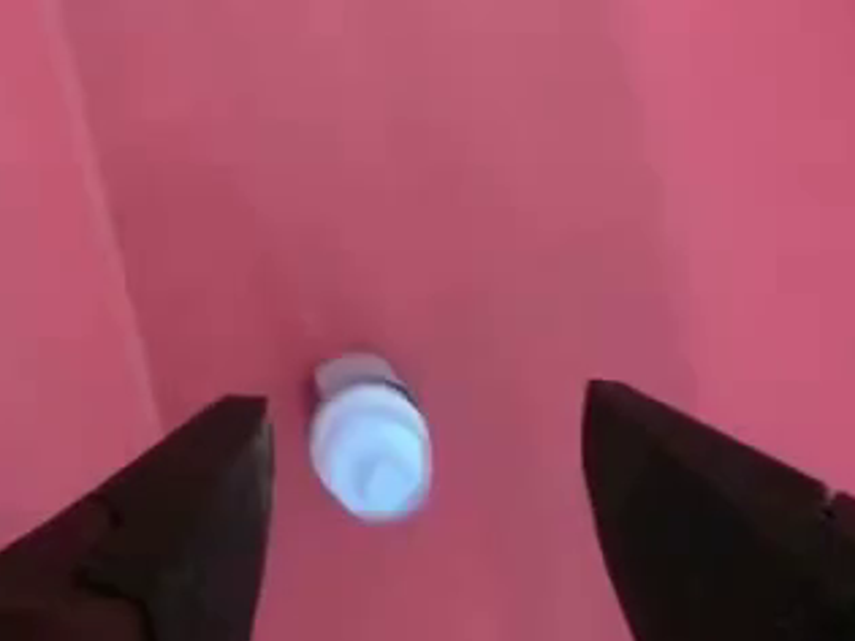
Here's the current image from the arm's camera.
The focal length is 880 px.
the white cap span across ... 0.7 inches.
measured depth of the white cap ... 4.9 inches.
